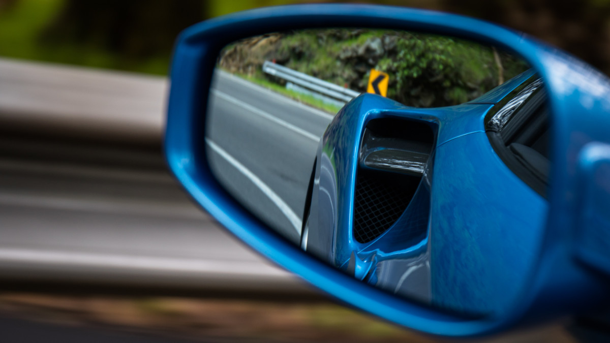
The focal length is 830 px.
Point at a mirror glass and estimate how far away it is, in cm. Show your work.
Pixel: (388, 157)
Edge pixels: (215, 82), (542, 225)
Apparent span = √((542 − 215)² + (225 − 82)²) = 357 px
Real span ≈ 17.5 cm
Depth = focal length × real span ÷ apparent span = 830 × 17.5 ÷ 357 = 40.7 cm
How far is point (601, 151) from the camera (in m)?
0.267
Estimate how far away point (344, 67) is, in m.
0.421
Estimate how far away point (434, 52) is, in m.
0.381
